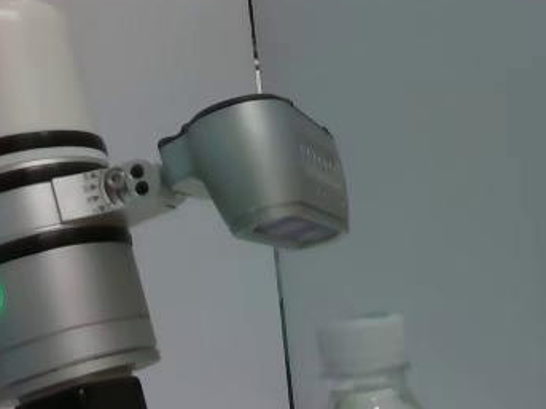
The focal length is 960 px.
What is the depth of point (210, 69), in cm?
89.7
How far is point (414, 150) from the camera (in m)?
0.755
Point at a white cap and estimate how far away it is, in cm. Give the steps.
Pixel: (357, 346)
Edges: (320, 353), (403, 338)
Size in pixels = √((403 - 320)² + (353 - 338)²) = 84 px
Real size ≈ 2.9 cm
Depth = focal length × real size / size in pixels = 960 × 2.9 / 84 = 33.1 cm
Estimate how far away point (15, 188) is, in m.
0.316
